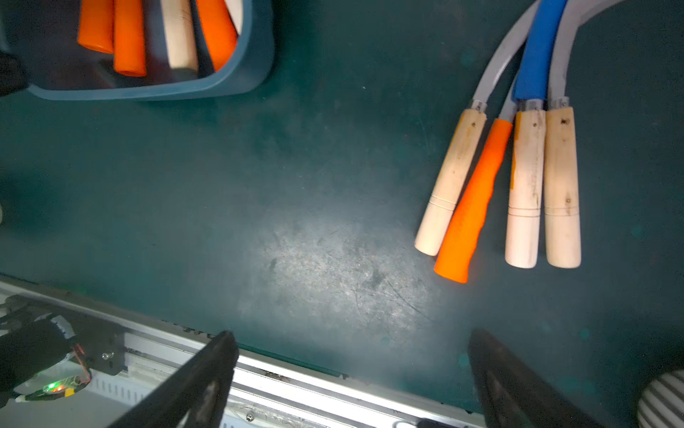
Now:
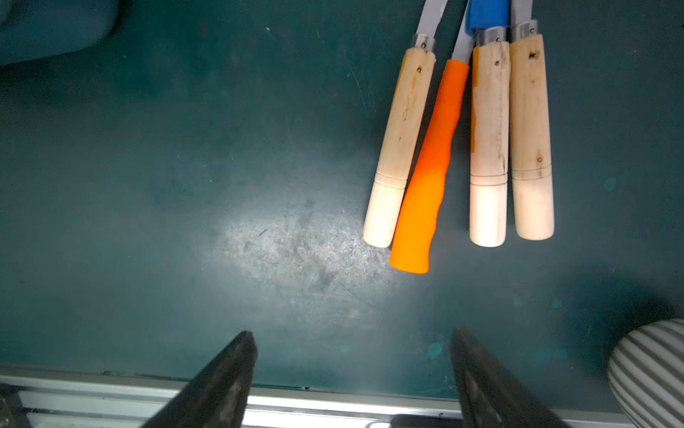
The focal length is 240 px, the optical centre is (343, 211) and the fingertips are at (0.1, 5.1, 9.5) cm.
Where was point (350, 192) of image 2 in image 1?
[408, 209]
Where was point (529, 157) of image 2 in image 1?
[559, 198]
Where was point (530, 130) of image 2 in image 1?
[561, 177]
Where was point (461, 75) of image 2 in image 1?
[506, 130]
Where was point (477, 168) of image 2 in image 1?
[514, 202]
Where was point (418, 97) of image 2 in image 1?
[471, 144]
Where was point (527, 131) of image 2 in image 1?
[558, 177]
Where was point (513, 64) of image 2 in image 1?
[548, 127]
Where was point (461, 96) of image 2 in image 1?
[505, 146]
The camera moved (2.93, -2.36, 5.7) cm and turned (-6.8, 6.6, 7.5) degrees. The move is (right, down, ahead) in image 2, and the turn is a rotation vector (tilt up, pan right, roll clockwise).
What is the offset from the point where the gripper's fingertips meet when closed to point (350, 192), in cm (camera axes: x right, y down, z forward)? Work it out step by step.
In image 1: (408, 209)
Lens distortion: small
Corrected for the turn = (408, 209) rotated by (6.8, -6.6, -7.5) degrees = (377, 174)
Disparity in x = 377 − 350 = 27 px
Pixels from centre = 377 − 343 = 34 px
Depth = (focal length × move right − pixels from centre × move ahead) / disparity = (240 × 2.93 − 34 × 5.7) / 27 = (703.2 − 193.8) / 27 = 509.4 / 27 = 18.9 cm
Right of the camera = (x − centre x) × depth / focal length = (350 − 343) × 18.9 / 240 = 0.6 cm
Down from the camera = (y − centre y) × depth / focal length = (192 − 211) × 18.9 / 240 = -1.5 cm
From the fingertips = (right, down, depth) − fingertips = (0.6, -1.5, 18.9) − (0.1, 5.1, 9.5) = (0.5, -6.6, 9.4) cm
Between the fingers? no
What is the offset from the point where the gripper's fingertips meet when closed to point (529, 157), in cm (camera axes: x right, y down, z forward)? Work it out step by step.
In image 1: (559, 198)
Lens distortion: small
Corrected for the turn = (559, 198) rotated by (6.8, -6.6, -7.5) degrees = (512, 147)
Disparity in x = 512 − 529 = -17 px
Pixels from centre = 512 − 343 = 169 px
Depth = (focal length × move right − pixels from centre × move ahead) / disparity = (240 × 2.93 − 169 × 5.7) / (-17) = (703.2 − 963.3) / (-17) = -260.1 / (-17) = 15.3 cm
Right of the camera ≈ 11.9 cm
Down from the camera ≈ -3.2 cm
From the fingertips = (right, down, depth) − fingertips = (11.9, -3.2, 15.3) − (0.1, 5.1, 9.5) = (11.8, -8.3, 5.8) cm
Between the fingers? no
